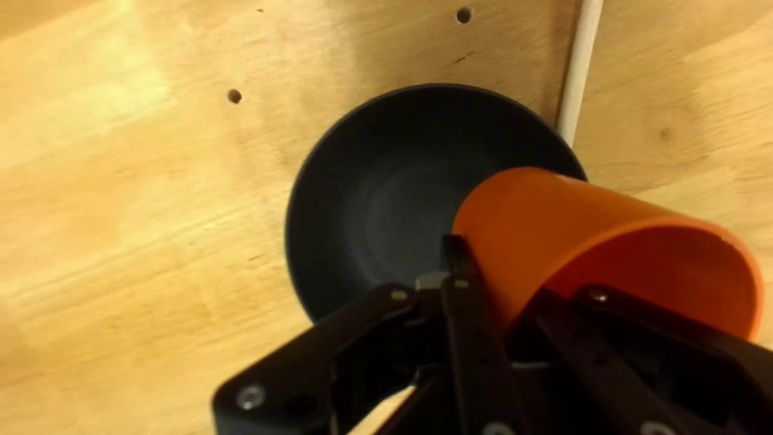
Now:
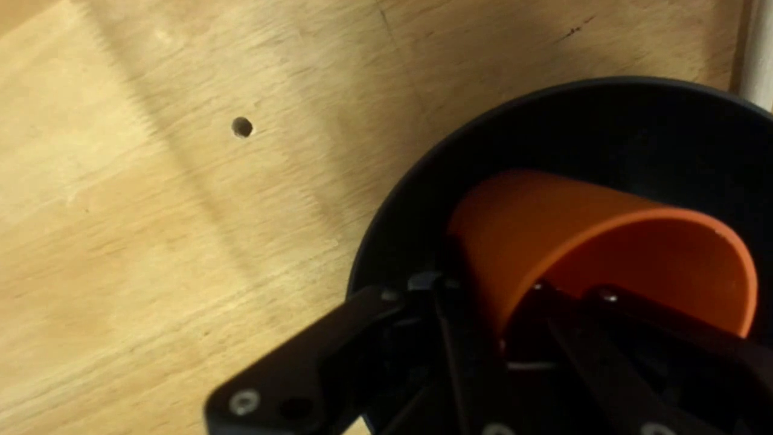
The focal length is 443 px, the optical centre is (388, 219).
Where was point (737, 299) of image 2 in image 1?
moved
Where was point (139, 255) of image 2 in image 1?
[148, 180]
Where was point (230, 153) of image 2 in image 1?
[224, 113]
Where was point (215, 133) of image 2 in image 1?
[215, 98]
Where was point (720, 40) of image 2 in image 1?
[552, 76]
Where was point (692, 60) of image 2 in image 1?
[534, 88]
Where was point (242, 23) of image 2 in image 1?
[243, 26]
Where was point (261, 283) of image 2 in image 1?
[235, 209]
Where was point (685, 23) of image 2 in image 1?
[531, 63]
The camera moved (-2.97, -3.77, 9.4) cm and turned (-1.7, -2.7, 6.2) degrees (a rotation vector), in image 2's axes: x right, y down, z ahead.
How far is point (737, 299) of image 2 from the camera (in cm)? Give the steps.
In image 1: it moved, so can't triangulate
Depth: about 13.2 cm
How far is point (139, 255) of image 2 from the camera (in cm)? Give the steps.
In image 1: (148, 180)
Lens distortion: small
Without the rotation = (148, 180) rotated by (1.7, 2.7, -6.2) degrees = (170, 192)
Disparity in y = 192 - 255 = -63 px
Pixels from centre = 192 - 219 = -27 px
Depth = (focal length * move down - pixels from centre * move ahead) / disparity = (443 * (-3.77) - (-27) * 9.4) / (-63) = (-1670.11 - (-253.8)) / (-63) = -1416.31 / (-63) = 22.5 cm
